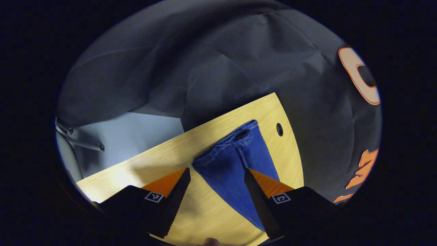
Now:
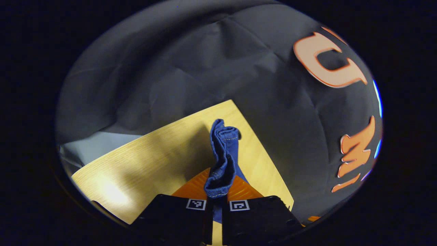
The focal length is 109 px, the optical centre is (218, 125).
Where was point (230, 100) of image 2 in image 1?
[273, 93]
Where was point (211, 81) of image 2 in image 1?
[257, 71]
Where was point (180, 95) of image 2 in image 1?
[222, 82]
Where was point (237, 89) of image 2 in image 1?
[282, 82]
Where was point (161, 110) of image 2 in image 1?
[199, 95]
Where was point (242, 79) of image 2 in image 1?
[289, 73]
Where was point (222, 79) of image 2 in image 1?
[269, 70]
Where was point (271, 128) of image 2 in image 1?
[309, 129]
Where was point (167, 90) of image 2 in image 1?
[209, 75]
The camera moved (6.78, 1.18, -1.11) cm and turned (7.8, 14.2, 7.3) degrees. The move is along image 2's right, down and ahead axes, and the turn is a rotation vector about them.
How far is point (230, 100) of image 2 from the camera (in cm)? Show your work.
In image 1: (273, 93)
Lens distortion: too large to triangulate
Estimated depth ≈ 55.1 cm
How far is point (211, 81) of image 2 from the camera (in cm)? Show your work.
In image 1: (257, 71)
Lens distortion: too large to triangulate
Estimated depth ≈ 49.4 cm
